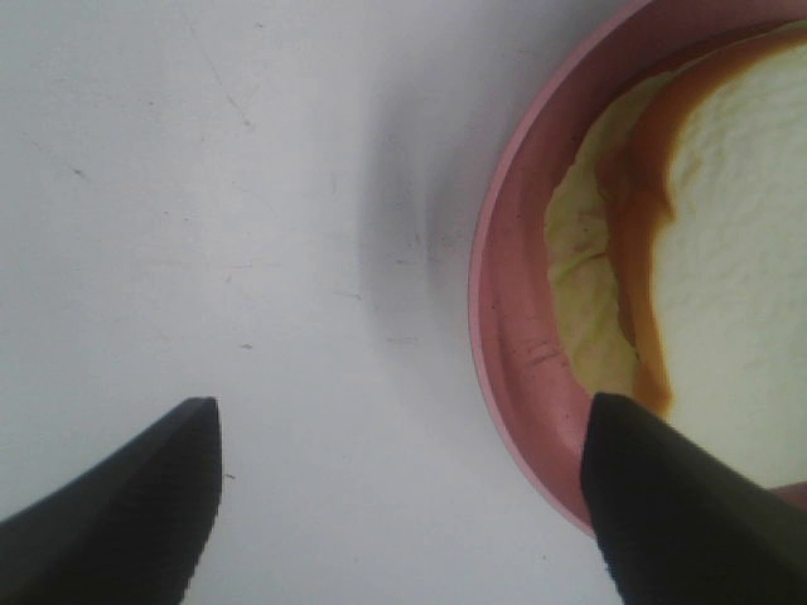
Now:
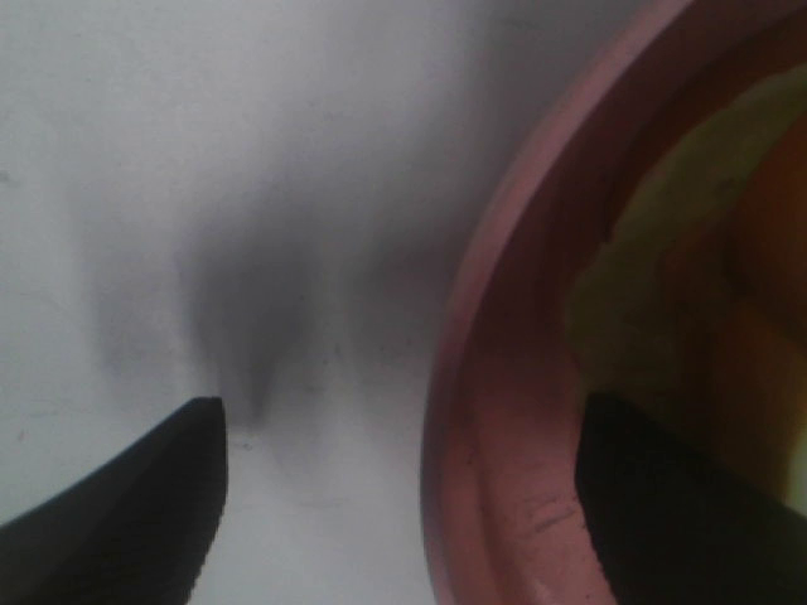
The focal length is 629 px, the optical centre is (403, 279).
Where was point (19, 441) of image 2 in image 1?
[227, 292]
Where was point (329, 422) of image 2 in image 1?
[411, 294]
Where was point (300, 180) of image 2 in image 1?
[407, 140]
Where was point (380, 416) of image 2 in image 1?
[442, 292]
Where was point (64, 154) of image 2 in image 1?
[281, 119]
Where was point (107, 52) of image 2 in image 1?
[312, 64]
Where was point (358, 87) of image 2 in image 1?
[444, 89]
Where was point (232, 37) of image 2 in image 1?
[379, 59]
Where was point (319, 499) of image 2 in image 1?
[400, 347]
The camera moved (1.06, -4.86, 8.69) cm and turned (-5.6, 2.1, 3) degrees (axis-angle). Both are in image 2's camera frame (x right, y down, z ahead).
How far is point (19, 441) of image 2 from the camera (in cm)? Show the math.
Same point in image 1: (227, 292)
Lens distortion: small
With the camera's turn undone = (227, 292) rotated by (5.6, -2.1, -3) degrees = (201, 240)
Parallax in y = 240 - 441 = -201 px
Pixels from centre = 240 - 279 = -39 px
Depth = (focal length * move down - pixels from centre * move ahead) / parallax = (629 * (-4.86) - (-39) * 8.69) / (-201) = (-3056.94 - (-338.91)) / (-201) = -2718.03 / (-201) = 13.5 cm
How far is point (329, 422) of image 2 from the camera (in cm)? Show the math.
Same point in image 1: (411, 294)
Lens distortion: small
With the camera's turn undone = (411, 294) rotated by (5.6, -2.1, -3) degrees = (387, 233)
Parallax in y = 233 - 422 = -189 px
Pixels from centre = 233 - 279 = -46 px
Depth = (focal length * move down - pixels from centre * move ahead) / parallax = (629 * (-4.86) - (-46) * 8.69) / (-189) = (-3056.94 - (-399.74)) / (-189) = -2657.2 / (-189) = 14.1 cm
